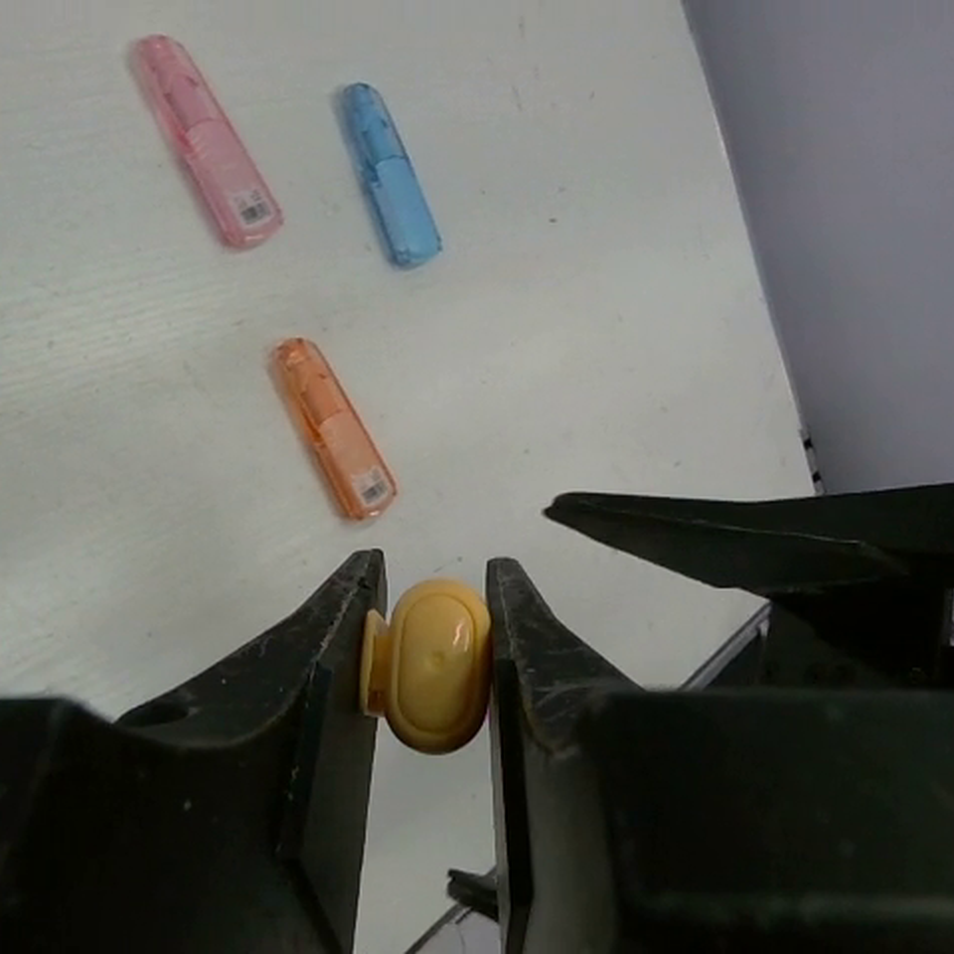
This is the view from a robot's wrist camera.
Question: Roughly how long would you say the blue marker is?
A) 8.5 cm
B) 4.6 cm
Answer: A) 8.5 cm

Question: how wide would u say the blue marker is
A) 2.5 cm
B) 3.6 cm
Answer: A) 2.5 cm

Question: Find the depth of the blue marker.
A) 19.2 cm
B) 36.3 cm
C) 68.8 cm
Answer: B) 36.3 cm

